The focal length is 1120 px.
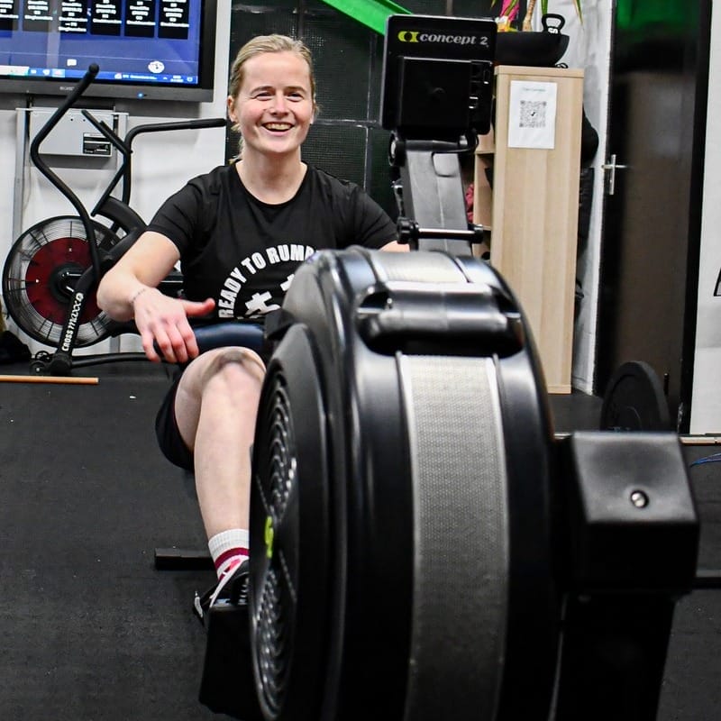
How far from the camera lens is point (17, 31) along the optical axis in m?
4.66

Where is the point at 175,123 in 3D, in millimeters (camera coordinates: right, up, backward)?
(-727, 929, -4402)

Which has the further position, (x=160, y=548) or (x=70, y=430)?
(x=70, y=430)

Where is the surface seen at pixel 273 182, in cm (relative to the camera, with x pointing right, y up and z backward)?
(-15, 30, -190)

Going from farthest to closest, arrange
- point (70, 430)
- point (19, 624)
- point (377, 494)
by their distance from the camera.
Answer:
point (70, 430)
point (19, 624)
point (377, 494)

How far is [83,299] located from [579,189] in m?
2.00

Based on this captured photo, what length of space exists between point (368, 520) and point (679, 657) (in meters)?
1.13

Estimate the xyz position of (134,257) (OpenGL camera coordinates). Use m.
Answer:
(-0.35, 0.16, -1.72)

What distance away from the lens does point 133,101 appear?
488 centimetres

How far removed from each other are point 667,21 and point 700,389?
1.25 meters

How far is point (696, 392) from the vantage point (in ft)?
11.9

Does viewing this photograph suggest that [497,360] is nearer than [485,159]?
Yes

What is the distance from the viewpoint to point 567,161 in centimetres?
438

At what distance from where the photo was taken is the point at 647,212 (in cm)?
397

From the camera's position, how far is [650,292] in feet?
12.9

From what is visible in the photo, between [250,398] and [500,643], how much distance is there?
2.79 ft

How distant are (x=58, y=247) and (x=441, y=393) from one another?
386 centimetres

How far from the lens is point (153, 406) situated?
12.8 ft

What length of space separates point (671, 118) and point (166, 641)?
2710 mm

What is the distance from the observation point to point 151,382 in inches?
173

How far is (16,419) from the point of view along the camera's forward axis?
355 centimetres

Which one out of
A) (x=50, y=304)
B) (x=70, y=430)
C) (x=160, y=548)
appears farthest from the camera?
(x=50, y=304)

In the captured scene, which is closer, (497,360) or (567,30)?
(497,360)
